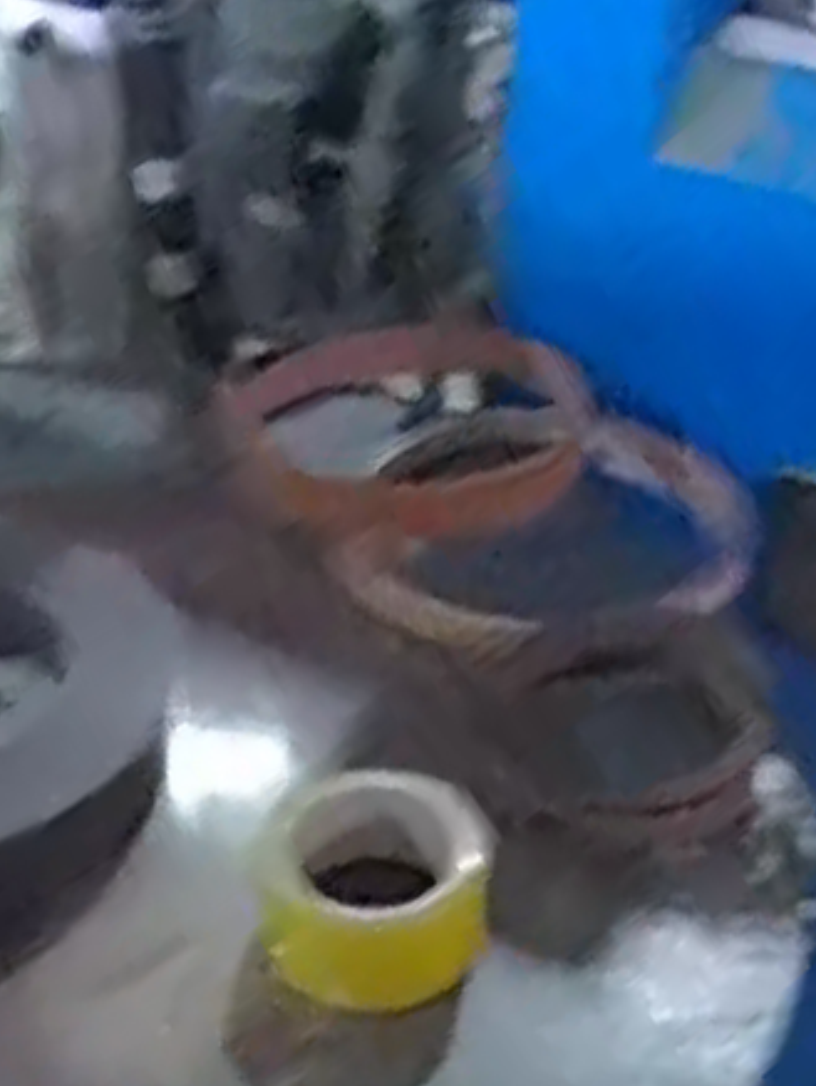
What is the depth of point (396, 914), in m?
0.81
